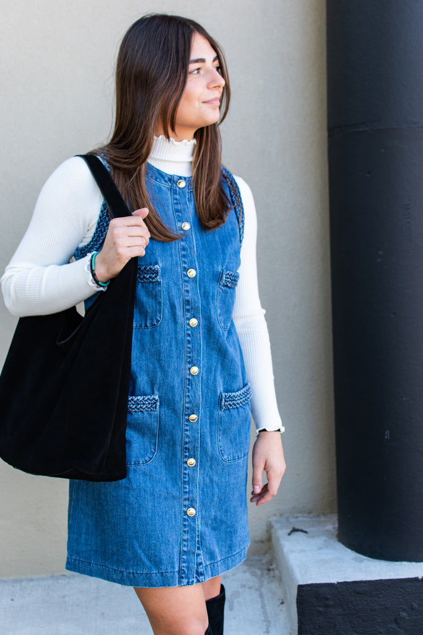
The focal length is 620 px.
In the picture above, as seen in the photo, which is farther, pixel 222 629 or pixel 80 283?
pixel 222 629

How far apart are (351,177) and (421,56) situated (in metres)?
0.44

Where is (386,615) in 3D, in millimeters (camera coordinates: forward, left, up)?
(2152, -608, -1033)

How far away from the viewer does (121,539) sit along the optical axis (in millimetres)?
1522

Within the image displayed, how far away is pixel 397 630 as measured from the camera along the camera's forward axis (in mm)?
2150

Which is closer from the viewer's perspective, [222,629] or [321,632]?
[222,629]

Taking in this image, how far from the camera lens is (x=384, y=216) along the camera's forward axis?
6.95 ft

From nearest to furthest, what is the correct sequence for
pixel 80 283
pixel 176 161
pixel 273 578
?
1. pixel 80 283
2. pixel 176 161
3. pixel 273 578

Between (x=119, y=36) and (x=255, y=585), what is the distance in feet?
7.42

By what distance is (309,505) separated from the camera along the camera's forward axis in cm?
271

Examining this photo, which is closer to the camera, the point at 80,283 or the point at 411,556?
the point at 80,283

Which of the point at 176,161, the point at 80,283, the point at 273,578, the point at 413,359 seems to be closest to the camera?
the point at 80,283

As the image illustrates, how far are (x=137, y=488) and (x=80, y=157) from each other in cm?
84

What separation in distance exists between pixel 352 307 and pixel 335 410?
1.39 ft

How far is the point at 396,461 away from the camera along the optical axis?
2.16 meters

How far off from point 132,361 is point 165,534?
433mm

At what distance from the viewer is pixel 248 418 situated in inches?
68.6

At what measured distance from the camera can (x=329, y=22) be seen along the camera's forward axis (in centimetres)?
228

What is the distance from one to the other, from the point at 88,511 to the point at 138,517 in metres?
0.15

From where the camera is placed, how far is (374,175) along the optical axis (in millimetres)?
2127

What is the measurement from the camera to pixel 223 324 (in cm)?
168

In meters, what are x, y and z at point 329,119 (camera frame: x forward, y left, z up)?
(2.30, -0.44, 0.73)

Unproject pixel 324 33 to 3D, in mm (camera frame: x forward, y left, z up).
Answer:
(2520, -458, 1154)
